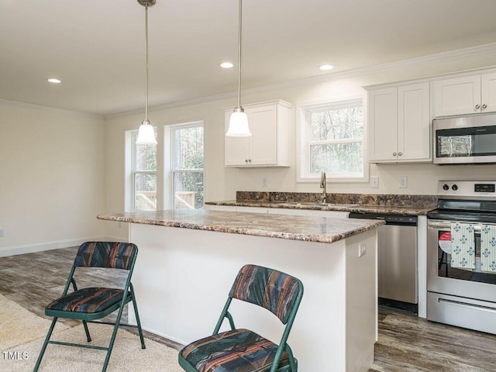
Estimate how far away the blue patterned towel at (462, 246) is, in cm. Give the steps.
Opposite edges: (462, 222), (463, 269)
True size ≈ 36.9 cm
Size in the image = √((463 - 462)² + (269 - 222)²) = 47 px
Focal length ≈ 360 px
Distance = focal length · true size / size in the image = 360 · 36.9 / 47 = 282.6 cm
